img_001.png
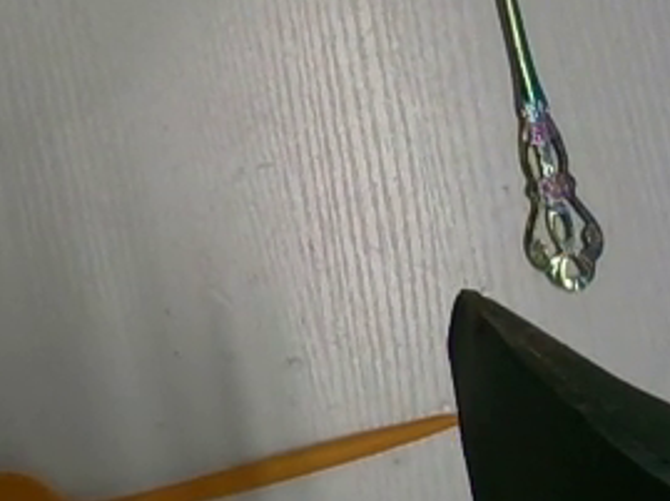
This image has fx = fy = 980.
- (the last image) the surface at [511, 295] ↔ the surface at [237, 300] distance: 91 mm
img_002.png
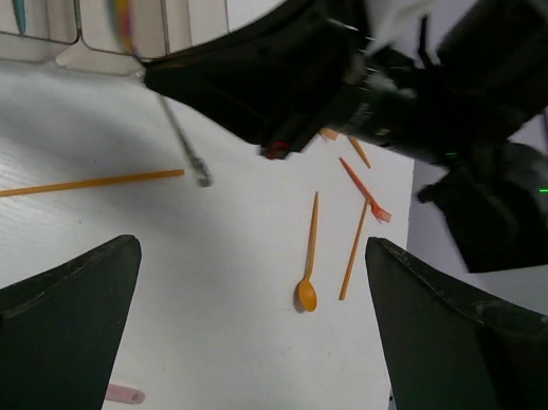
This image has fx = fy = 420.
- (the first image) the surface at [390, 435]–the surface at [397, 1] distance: 145 mm
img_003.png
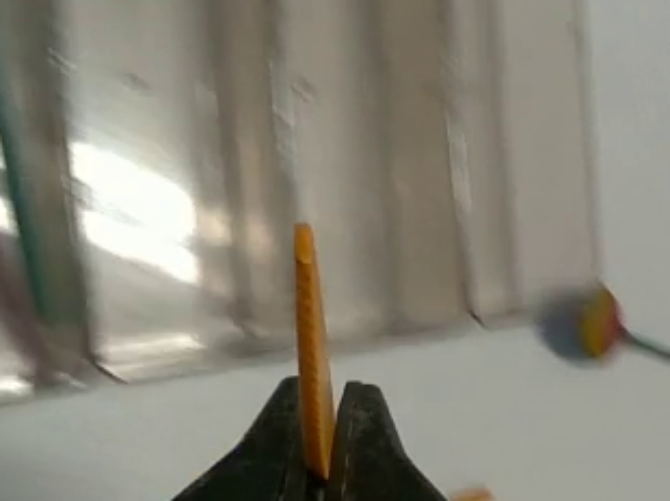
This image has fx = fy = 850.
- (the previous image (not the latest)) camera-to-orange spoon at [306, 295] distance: 589 mm
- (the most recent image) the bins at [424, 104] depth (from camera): 427 mm
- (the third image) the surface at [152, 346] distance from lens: 360 mm
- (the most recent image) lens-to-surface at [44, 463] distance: 337 mm
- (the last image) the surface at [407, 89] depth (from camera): 422 mm
